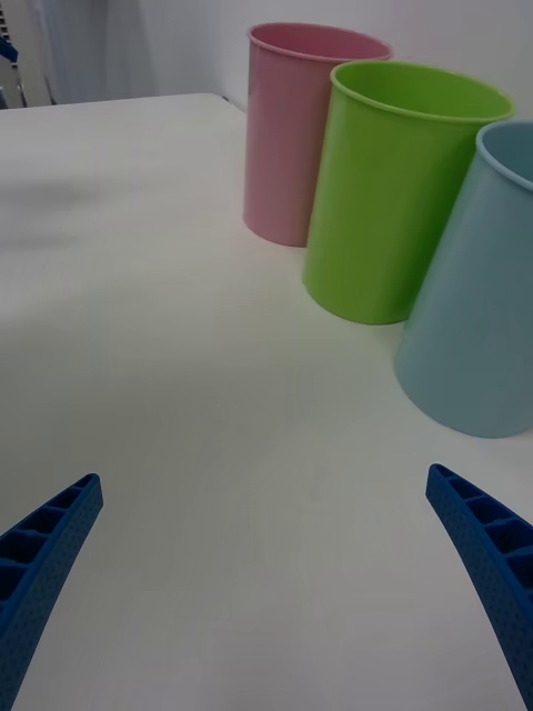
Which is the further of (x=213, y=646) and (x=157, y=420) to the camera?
(x=157, y=420)

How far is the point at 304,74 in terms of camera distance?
0.436 meters

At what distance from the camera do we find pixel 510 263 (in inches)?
11.47

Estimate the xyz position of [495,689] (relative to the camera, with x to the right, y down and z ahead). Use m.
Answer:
(0.145, 0.205, 0.268)

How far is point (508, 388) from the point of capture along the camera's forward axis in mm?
350

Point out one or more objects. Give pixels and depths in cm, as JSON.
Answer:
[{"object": "green bin", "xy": [394, 190], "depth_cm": 38.0}, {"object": "blue bin", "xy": [480, 300], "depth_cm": 31.9}, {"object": "pink bin", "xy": [298, 129], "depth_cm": 47.6}]

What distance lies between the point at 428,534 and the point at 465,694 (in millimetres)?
98

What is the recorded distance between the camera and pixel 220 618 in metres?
0.281

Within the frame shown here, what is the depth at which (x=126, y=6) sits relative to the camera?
128.1 centimetres

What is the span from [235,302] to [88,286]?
169mm

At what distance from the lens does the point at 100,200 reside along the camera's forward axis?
624 millimetres

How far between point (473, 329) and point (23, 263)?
486 millimetres

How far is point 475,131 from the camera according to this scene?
0.341 metres

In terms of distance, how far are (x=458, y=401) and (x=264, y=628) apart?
0.239 metres

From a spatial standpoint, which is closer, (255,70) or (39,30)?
(255,70)

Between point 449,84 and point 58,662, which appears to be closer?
point 58,662

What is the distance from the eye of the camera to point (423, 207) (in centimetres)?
38.8

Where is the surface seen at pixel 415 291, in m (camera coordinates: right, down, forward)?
(0.166, -0.072, 0.470)
